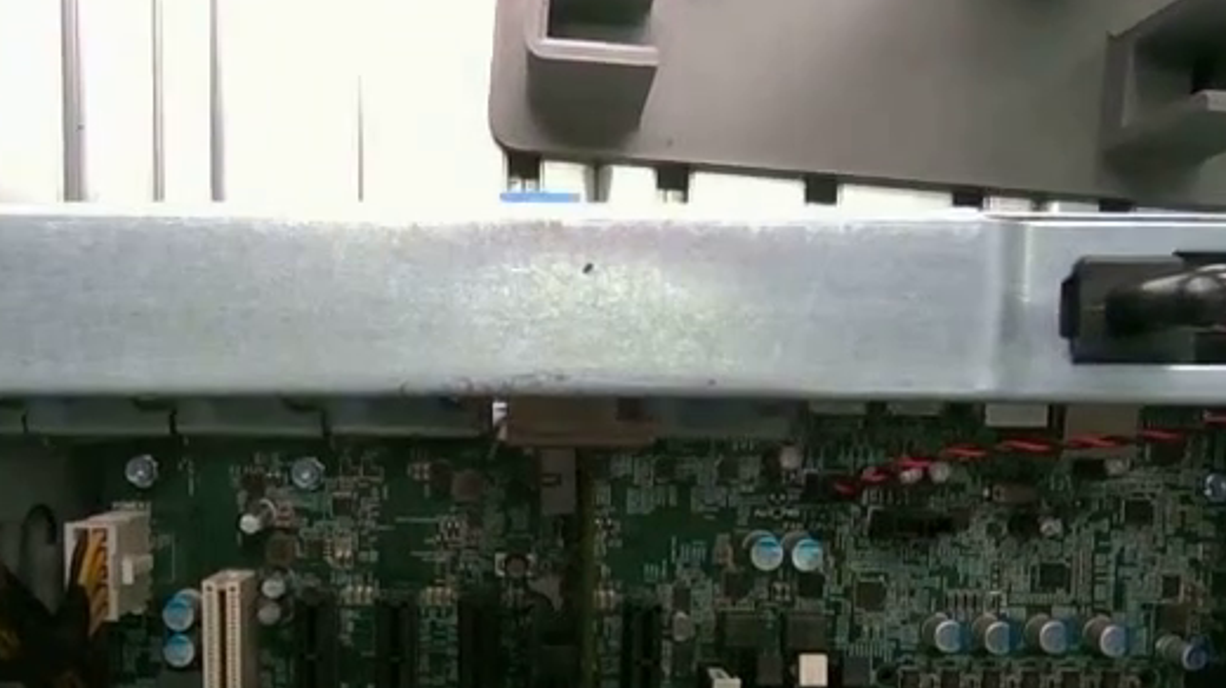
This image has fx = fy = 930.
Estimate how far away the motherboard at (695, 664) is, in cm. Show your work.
Real span ≈ 27.7 cm
Edges: (115, 653), (1204, 675)
Span in pixels = sqrt((1204 - 115)^2 + (675 - 653)^2) = 1089 px
Distance = focal length * real span / span in pixels = 930 * 27.7 / 1089 = 23.7 cm
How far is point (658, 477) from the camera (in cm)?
23.2
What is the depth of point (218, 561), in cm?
23.4
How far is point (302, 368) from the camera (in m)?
0.082
